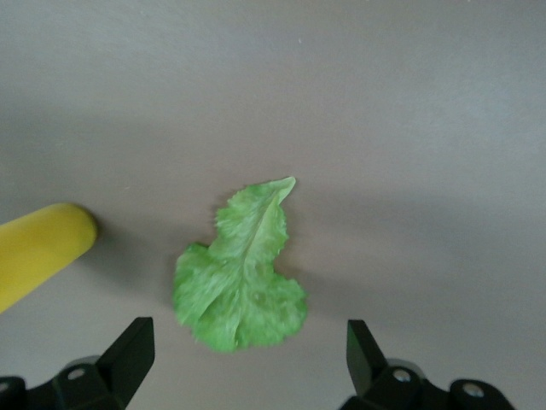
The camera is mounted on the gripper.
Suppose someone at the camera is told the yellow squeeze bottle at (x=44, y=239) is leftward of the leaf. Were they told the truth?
yes

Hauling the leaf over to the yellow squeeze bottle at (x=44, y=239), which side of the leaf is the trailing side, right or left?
right

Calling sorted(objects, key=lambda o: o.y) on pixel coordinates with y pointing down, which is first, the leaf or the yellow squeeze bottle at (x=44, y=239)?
the yellow squeeze bottle

